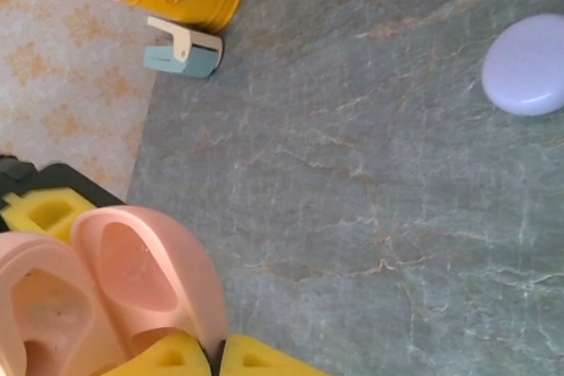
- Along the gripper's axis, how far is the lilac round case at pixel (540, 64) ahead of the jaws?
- 15.8 centimeters
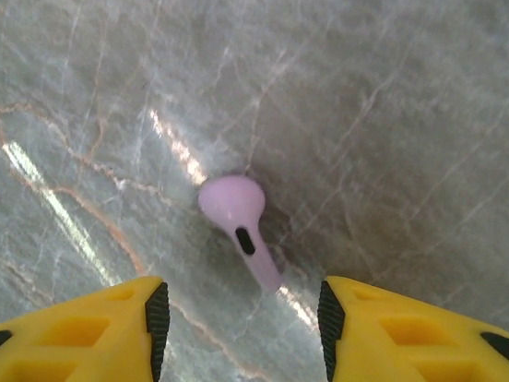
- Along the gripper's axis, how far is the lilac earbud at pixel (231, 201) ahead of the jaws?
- 0.7 centimeters
